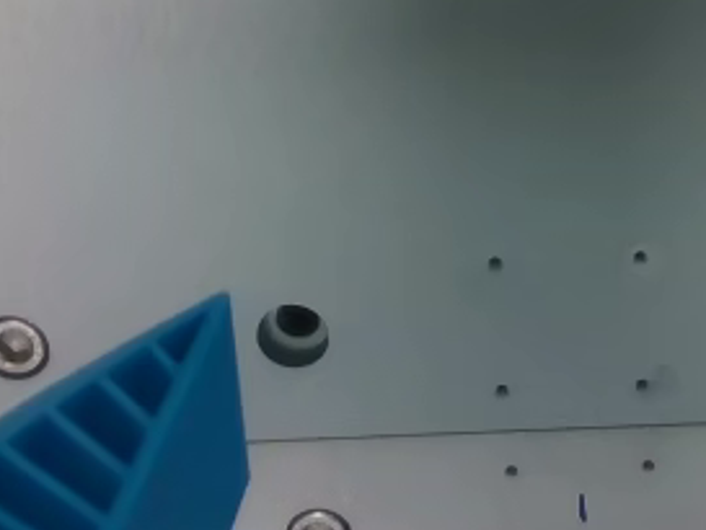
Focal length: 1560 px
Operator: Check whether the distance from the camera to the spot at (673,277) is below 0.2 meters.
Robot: no
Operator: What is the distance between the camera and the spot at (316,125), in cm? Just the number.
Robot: 46.5
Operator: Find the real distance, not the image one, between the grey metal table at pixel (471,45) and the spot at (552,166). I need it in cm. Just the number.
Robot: 4.5
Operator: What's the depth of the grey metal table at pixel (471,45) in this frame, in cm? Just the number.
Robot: 44.8
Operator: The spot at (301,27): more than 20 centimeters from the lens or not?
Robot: yes
